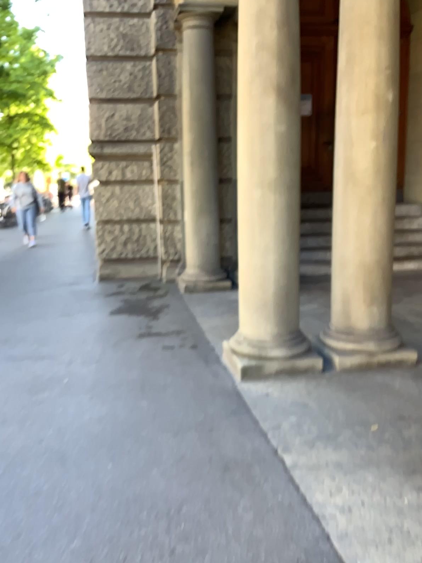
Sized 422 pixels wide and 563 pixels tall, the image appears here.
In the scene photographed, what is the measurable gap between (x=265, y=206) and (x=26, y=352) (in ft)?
7.47

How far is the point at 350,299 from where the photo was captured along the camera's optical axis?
404cm

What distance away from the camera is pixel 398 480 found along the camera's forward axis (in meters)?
2.53

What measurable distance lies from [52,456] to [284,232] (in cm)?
200

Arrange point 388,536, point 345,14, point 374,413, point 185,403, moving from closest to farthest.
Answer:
point 388,536, point 374,413, point 185,403, point 345,14

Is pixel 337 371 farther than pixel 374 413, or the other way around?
pixel 337 371

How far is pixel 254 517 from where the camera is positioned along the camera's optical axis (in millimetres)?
2295

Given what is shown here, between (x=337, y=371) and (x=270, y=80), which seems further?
(x=337, y=371)

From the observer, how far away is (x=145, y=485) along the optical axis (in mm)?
2579

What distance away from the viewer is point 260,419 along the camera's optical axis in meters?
3.21

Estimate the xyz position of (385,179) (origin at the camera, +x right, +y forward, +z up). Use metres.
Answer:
(1.15, 3.80, 0.67)

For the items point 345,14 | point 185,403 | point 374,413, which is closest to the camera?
point 374,413

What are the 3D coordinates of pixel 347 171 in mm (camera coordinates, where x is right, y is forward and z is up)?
(920, 3872, 738)

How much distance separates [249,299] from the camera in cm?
388

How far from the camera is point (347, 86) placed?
3.77 m

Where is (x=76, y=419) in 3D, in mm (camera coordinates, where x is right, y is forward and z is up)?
(-780, 3321, -799)

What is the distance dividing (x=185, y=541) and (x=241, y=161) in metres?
2.35

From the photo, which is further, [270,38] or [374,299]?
[374,299]

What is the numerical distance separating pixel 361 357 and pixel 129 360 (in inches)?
66.3

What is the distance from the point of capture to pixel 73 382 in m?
3.92

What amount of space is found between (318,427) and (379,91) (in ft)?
7.12

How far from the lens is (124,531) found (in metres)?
2.26

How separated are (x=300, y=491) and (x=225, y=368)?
5.33 feet
